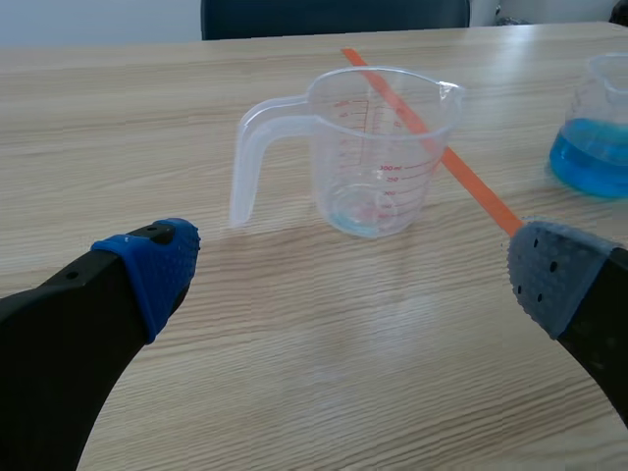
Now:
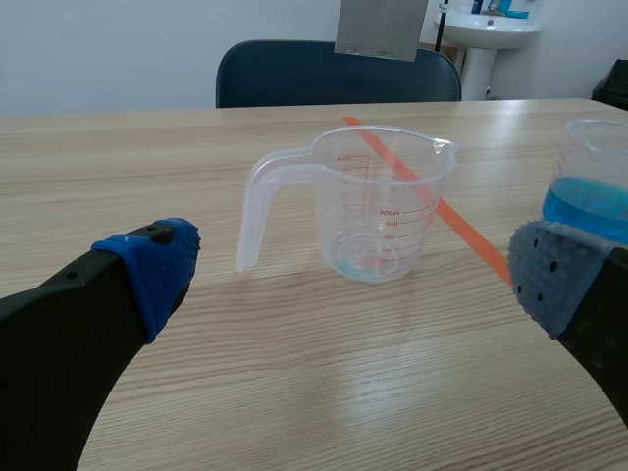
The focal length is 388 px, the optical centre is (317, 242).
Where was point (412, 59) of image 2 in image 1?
out of view
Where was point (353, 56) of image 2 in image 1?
out of view
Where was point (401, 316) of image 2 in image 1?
[400, 272]
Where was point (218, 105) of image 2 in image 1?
[204, 36]
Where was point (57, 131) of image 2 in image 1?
[30, 71]
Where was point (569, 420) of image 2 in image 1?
[562, 375]
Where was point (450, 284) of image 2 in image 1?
[451, 237]
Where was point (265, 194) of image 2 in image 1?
[257, 148]
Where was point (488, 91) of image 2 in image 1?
[497, 11]
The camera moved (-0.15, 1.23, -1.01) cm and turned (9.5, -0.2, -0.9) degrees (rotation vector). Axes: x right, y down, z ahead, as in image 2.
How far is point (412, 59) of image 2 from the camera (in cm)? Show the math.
Same point in image 1: out of view, so can't triangulate
Depth by eye ≈ 63.8 cm
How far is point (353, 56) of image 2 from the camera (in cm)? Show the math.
Same point in image 1: out of view, so can't triangulate
Depth by eye ≈ 64.4 cm
